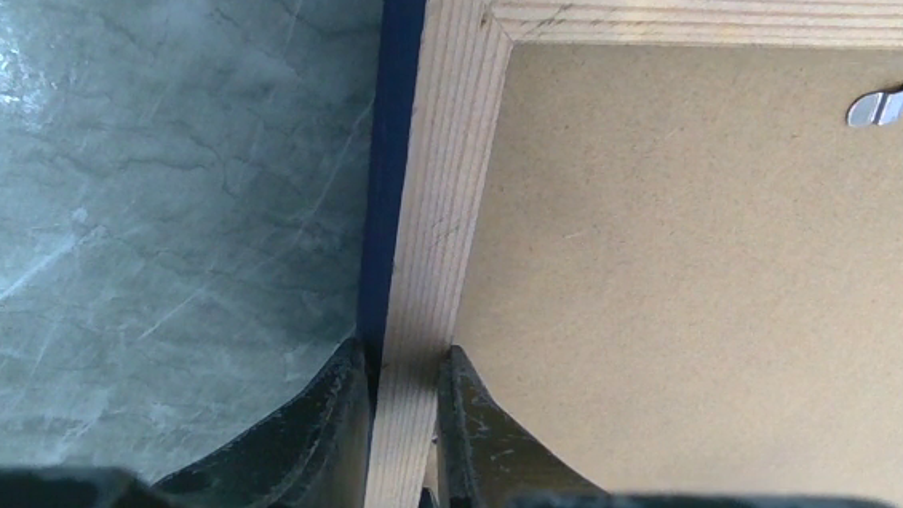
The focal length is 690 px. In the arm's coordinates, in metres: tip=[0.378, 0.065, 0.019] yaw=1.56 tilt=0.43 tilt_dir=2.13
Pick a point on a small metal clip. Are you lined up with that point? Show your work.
Small metal clip: pixel (883, 104)
Spot straight below the gripper: (407, 356)
Offset right in the image ≈ 0.112 m
Offset up in the image ≈ 0.042 m
Image right, in the arm's axes = (cos(yaw), sin(yaw)) = (cos(1.56), sin(1.56)) = (0.011, 1.000)
Image up, in the arm's axes = (-sin(yaw), cos(yaw)) = (-1.000, 0.011)
Move = offset right · image right + offset up · image up = 0.112 · (0.011, 1.000) + 0.042 · (-1.000, 0.011) = (-0.041, 0.112) m
Goal = tip + move = (0.378, 0.065) + (-0.041, 0.112) = (0.337, 0.177) m
Length of the move = √((-0.041)² + 0.112²) = 0.119 m
Lined up (within 0.02 m)? 0.119 ≥ 0.02, so no
